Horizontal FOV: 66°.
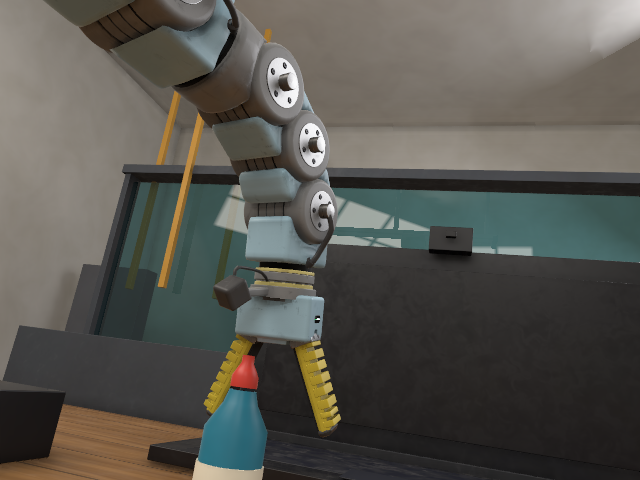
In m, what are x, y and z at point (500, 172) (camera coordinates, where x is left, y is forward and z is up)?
(-0.816, 2.223, 0.305)

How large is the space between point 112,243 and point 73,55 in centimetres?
151.8

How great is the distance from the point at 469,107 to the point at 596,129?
94.7cm

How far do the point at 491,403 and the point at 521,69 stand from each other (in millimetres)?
2712

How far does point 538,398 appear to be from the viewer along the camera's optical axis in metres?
1.050

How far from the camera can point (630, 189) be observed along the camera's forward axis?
2.124 meters

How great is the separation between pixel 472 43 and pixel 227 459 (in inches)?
121.71

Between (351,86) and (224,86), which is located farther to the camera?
(351,86)

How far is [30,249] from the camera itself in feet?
10.063

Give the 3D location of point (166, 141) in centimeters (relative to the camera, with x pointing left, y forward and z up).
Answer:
(90.9, 291.3, 58.3)

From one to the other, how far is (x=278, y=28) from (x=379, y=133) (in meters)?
1.301

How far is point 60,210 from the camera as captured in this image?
327.8cm

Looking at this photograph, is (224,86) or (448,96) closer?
(224,86)

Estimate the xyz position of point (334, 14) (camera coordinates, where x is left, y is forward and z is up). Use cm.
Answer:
(-8.6, 292.5, 134.1)

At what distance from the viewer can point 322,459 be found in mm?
939

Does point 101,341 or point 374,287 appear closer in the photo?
point 374,287

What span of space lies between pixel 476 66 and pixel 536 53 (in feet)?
1.184

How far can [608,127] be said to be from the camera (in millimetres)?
3613

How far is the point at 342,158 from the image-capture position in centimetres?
408.0

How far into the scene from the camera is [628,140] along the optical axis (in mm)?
3548

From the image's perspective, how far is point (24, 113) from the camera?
2.970 meters

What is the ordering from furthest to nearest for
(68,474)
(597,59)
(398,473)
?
(597,59) > (398,473) > (68,474)

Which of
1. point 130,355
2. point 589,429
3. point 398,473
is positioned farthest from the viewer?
point 130,355
